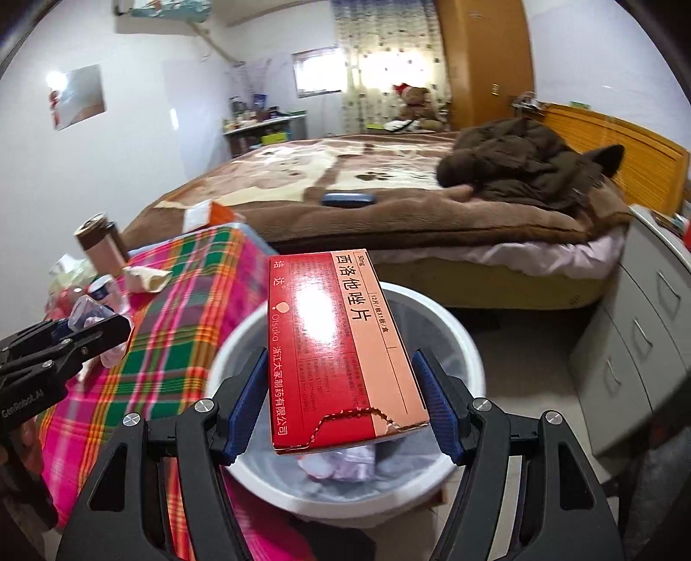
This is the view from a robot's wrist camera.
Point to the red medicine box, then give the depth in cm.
(333, 328), 11.6 cm
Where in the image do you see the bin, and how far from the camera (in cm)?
(467, 345), 20.7 cm
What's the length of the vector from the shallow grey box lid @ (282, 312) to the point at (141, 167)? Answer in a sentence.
There isn't a shallow grey box lid in this view.
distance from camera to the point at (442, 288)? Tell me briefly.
Estimated at 57.4 cm.
